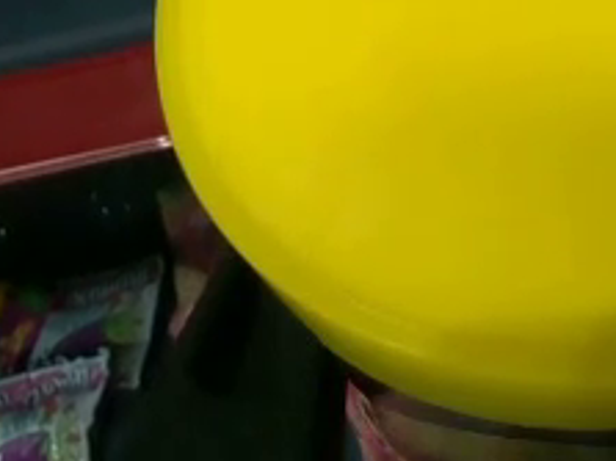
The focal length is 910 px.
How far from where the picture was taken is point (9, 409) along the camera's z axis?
0.715m

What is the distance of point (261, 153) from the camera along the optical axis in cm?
7.0

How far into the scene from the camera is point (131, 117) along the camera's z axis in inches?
12.69

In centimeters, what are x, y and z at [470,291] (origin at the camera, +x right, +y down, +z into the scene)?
(1.2, 0.4, 6.5)

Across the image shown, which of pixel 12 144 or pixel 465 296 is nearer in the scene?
pixel 465 296

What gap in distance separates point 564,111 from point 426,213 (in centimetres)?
1.3

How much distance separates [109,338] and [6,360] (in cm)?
8.5

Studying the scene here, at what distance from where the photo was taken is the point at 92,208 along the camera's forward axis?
0.794m

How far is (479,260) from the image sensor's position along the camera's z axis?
2.57 inches

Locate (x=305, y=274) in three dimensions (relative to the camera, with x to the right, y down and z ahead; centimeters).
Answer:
(0.0, 0.3, 6.8)

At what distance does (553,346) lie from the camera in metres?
0.064

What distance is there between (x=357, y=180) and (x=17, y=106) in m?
0.284

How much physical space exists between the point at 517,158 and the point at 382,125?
0.42 inches

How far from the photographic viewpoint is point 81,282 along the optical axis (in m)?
0.783

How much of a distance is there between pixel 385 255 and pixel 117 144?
0.895ft

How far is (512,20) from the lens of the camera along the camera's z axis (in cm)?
6.9

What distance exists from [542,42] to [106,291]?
2.395 ft

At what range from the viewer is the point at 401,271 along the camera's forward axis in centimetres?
6.6

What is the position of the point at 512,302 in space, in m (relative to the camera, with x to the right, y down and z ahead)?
(0.015, 0.005, 0.064)
